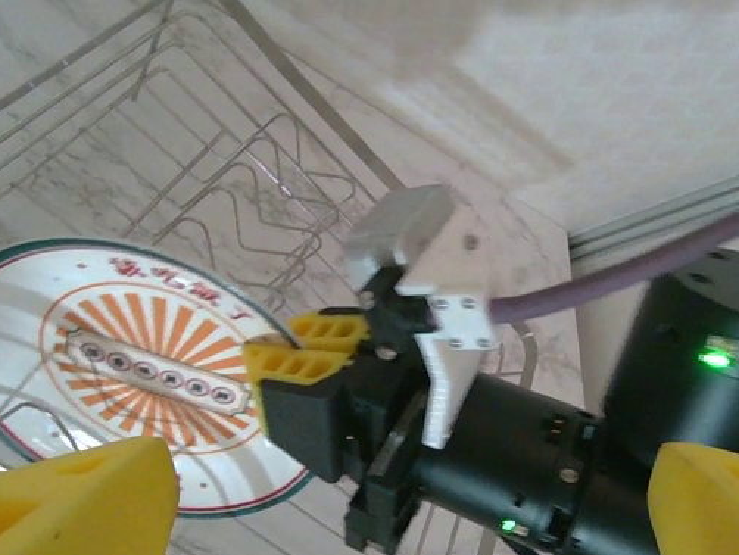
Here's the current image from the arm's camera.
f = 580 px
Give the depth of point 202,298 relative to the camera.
around 25.3 cm
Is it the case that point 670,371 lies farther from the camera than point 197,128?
no
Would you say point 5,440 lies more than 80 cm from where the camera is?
no
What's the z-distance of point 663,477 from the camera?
around 8.7 cm
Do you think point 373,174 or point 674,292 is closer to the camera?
point 674,292
